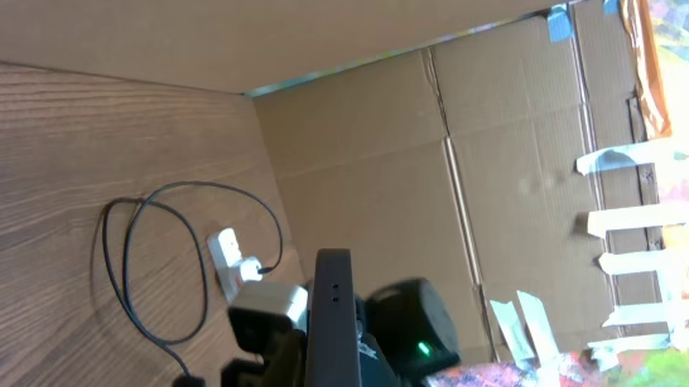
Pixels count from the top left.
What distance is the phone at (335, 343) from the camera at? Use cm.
7 cm.
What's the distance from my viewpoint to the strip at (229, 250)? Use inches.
27 in.
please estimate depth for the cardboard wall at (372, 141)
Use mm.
1010 mm.
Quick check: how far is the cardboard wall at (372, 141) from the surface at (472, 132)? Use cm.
23 cm.
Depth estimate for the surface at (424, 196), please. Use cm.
101 cm.
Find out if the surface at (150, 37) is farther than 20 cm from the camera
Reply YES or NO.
YES.
